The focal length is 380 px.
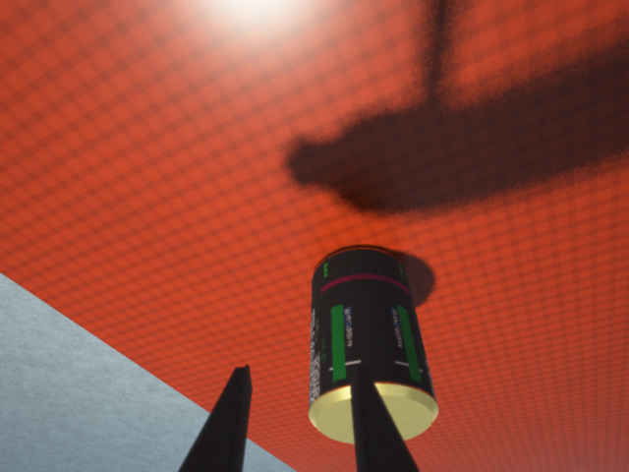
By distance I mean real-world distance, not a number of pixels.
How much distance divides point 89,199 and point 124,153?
0.048 meters

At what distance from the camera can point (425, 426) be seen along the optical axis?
218 millimetres

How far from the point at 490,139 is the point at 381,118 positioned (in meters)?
0.065

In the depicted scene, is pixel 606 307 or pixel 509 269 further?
pixel 606 307

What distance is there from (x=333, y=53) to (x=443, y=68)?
0.186ft

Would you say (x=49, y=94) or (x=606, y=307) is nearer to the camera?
(x=49, y=94)

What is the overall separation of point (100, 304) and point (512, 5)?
0.352 meters

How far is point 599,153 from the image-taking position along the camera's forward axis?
22.4cm

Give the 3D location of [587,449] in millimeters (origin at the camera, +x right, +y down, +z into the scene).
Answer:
(375, 294, 520)

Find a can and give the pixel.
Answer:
(369,336)

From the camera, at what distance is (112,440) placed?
7.097 ft

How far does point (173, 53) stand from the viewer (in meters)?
0.190

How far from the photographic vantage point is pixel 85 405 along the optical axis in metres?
1.880

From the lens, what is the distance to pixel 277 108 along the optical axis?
0.208 m

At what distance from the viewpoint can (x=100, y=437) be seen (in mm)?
2137

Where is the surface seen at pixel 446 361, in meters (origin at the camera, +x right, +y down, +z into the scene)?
(0.131, 0.124, 0.376)

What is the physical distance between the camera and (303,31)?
0.183 m
